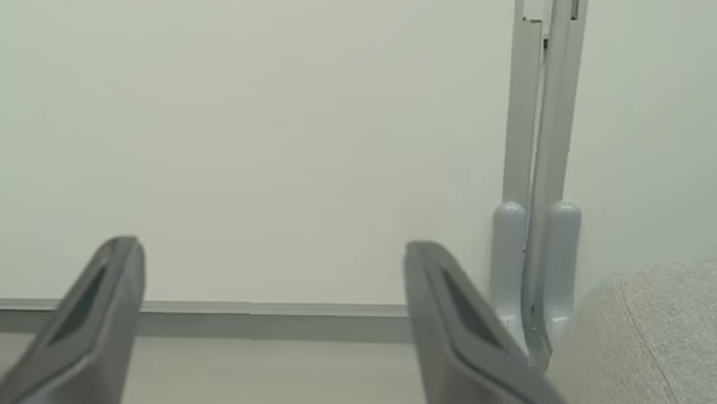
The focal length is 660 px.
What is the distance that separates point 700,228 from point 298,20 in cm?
55.8

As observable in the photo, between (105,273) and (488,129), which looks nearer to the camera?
(105,273)

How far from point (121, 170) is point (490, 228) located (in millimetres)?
505

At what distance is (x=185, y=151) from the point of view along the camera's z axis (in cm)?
85.7

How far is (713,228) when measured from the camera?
0.879 meters

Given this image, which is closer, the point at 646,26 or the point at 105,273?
the point at 105,273

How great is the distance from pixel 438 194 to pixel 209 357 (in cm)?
41.0

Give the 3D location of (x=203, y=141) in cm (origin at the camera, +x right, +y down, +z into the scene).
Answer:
(-20.7, -8.1, 85.1)

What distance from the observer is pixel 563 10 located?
78.5 cm

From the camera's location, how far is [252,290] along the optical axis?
0.938 m

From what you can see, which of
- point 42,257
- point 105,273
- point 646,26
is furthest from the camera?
point 42,257

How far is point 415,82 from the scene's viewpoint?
820 millimetres

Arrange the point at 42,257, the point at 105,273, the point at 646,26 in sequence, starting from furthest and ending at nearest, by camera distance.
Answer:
the point at 42,257 > the point at 646,26 > the point at 105,273

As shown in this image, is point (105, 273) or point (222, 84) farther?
point (222, 84)

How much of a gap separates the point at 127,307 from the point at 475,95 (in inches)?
30.18

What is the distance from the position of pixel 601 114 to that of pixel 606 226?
0.148 m

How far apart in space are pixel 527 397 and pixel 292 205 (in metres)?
0.815

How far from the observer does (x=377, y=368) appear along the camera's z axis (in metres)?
0.930

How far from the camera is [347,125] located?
33.16 inches

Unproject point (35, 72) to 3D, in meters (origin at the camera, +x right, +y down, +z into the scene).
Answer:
(-0.432, -0.174, 0.815)

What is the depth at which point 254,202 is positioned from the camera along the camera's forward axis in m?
0.885

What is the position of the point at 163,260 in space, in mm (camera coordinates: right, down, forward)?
(-285, 86, 920)

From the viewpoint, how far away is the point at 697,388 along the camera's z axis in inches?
15.75
